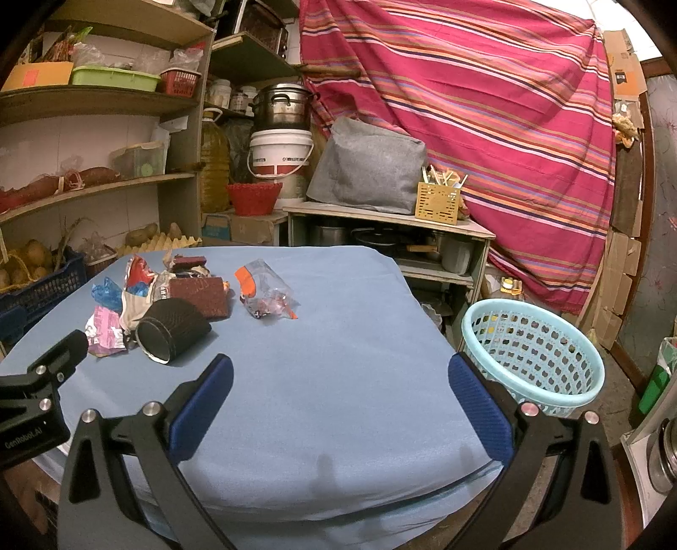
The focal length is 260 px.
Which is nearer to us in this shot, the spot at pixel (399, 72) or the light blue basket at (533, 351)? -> light blue basket at (533, 351)
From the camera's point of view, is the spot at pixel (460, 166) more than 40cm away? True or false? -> true
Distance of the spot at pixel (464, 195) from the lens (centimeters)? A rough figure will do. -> 108
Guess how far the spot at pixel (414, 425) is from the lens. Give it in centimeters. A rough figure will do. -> 20
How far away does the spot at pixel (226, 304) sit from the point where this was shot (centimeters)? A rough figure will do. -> 35
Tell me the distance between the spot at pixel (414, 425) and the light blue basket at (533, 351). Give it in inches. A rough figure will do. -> 14
